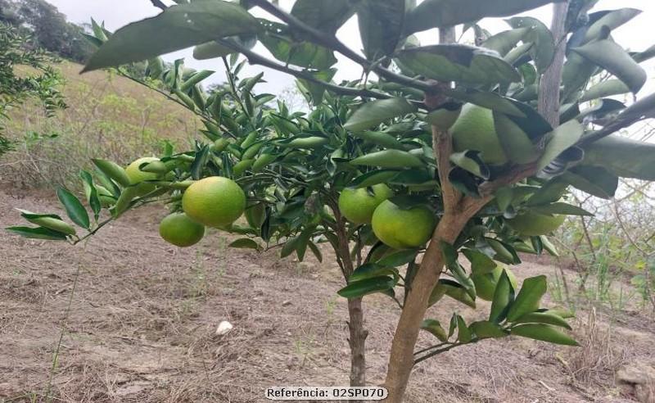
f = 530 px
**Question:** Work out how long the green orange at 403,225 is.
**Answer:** That's around 2.9 inches.

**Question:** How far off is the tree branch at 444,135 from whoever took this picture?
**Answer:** About 20.7 inches from the camera.

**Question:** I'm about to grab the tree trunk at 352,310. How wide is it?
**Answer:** Around 1.0 inches across.

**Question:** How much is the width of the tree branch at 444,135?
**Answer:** About 0.7 inches across.

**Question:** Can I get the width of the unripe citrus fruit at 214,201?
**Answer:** 3.0 inches, roughly.

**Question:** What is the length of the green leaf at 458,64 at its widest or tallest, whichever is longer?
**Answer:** It's 3.8 inches long.

